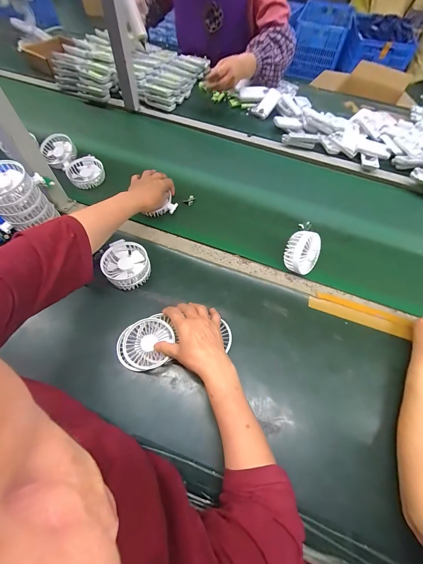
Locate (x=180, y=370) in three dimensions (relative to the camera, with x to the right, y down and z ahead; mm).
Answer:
(-57, 162, 469)

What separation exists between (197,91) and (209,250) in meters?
0.62

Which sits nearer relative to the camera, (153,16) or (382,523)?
(382,523)

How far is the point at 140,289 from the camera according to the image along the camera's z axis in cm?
53.8

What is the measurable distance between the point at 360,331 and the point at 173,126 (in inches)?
29.97

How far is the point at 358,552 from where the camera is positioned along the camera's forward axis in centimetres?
35.5

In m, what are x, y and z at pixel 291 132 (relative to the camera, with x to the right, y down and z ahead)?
(0.239, -0.444, 0.760)

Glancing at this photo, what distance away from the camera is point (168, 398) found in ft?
1.47

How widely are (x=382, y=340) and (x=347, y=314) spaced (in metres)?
0.07

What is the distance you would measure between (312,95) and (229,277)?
77.5 centimetres

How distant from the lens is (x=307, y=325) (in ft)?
1.66

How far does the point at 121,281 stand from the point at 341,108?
0.93 m

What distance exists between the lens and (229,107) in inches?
32.98

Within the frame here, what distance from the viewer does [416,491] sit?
34.8 centimetres

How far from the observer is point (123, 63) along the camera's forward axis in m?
0.80

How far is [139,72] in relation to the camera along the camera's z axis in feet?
2.62

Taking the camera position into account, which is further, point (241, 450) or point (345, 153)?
point (345, 153)

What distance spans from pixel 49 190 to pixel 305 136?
703mm

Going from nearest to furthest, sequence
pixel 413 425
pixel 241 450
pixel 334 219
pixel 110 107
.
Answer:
1. pixel 241 450
2. pixel 413 425
3. pixel 334 219
4. pixel 110 107

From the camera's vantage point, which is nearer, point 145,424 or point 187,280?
point 145,424

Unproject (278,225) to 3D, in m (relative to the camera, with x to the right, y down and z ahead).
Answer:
(0.169, -0.142, 0.644)

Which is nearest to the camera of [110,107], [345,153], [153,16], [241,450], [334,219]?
[241,450]

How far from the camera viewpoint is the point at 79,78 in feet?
2.60
